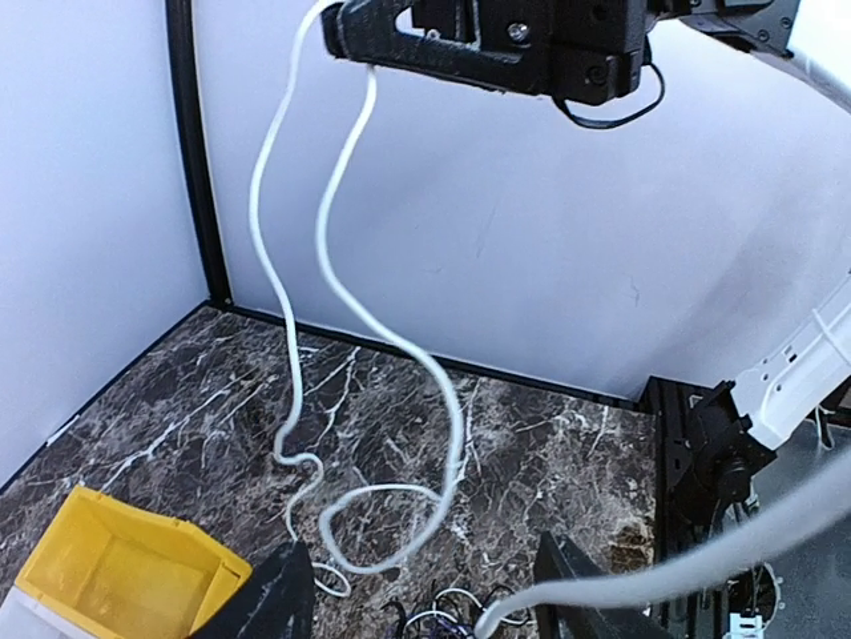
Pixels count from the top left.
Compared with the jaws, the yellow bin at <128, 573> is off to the left.
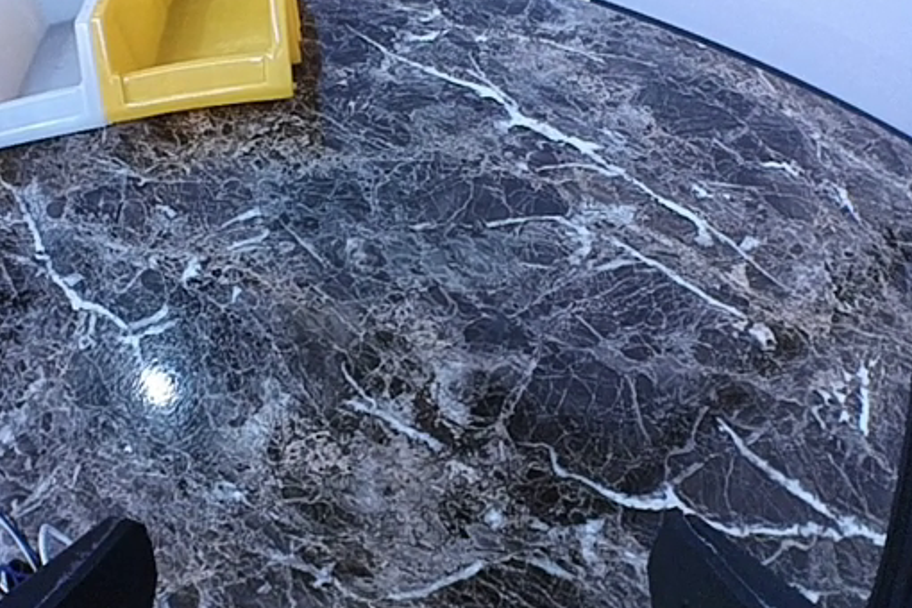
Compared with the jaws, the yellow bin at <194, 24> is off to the left.
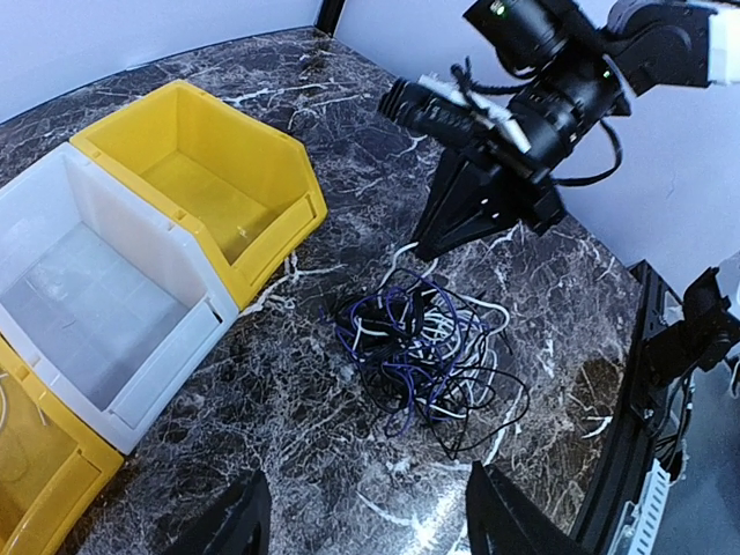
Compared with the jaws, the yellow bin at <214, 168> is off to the left.
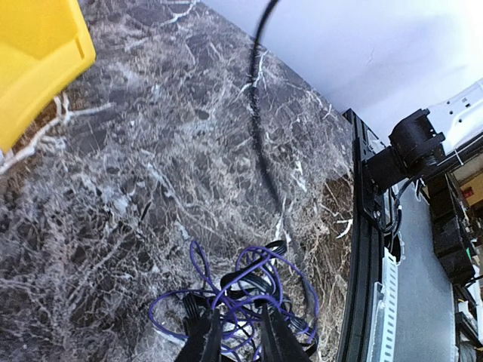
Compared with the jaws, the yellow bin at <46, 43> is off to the left.
